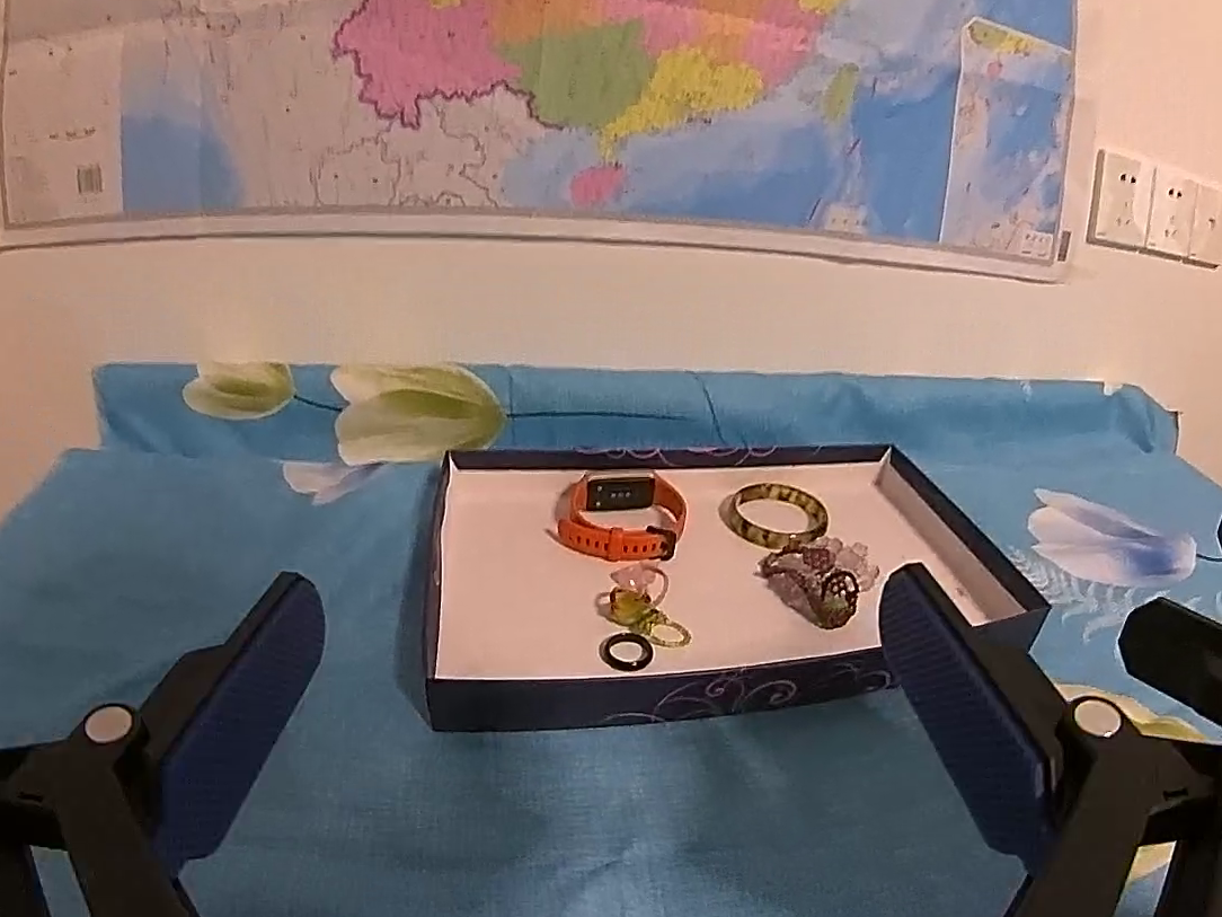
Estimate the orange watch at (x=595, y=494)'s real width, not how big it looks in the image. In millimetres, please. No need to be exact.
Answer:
73 mm
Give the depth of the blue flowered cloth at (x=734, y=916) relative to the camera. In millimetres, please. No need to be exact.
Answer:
175 mm
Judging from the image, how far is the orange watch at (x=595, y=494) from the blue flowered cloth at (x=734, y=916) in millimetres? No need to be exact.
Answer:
253 mm
